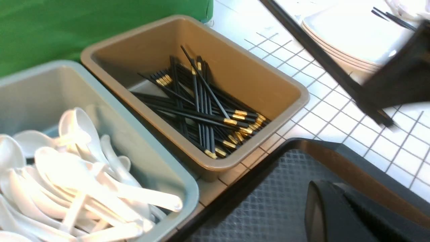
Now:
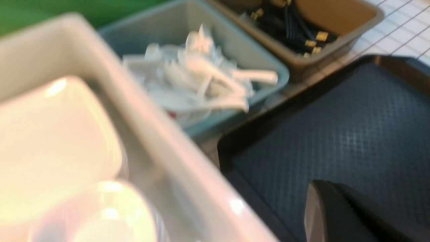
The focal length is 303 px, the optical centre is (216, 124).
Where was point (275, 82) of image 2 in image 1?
[180, 208]
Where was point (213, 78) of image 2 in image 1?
[87, 198]
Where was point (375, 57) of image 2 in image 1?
[300, 142]
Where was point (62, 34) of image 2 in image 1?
out of view
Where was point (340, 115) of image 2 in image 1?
[268, 229]
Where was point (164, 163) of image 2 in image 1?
out of view
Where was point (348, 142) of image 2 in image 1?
out of view
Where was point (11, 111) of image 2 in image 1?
out of view
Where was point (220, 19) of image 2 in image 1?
[106, 100]
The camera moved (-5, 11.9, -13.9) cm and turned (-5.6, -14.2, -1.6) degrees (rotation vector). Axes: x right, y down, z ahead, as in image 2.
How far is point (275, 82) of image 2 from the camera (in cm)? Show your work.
Same point in image 1: (180, 208)
Lens distortion: small
Corrected for the turn = (180, 208) rotated by (5.6, 14.2, 1.6) degrees = (254, 177)
Shift in y = 177 - 82 = 95 px
Pixels from centre = 177 - 124 = 53 px
Depth = (focal length * move down - pixels from centre * move ahead) / shift = (303 * 11.9 - 53 * (-13.9)) / 95 = (3605.7 - (-736.7)) / 95 = 4342.4 / 95 = 45.7 cm
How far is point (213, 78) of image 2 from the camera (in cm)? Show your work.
Same point in image 1: (87, 198)
Lens distortion: small
Corrected for the turn = (87, 198) rotated by (5.6, 14.2, 1.6) degrees = (169, 161)
Shift in y = 161 - 78 = 83 px
Pixels from centre = 161 - 124 = 37 px
Depth = (focal length * move down - pixels from centre * move ahead) / shift = (303 * 11.9 - 37 * (-13.9)) / 83 = (3605.7 - (-514.3)) / 83 = 4120 / 83 = 49.6 cm
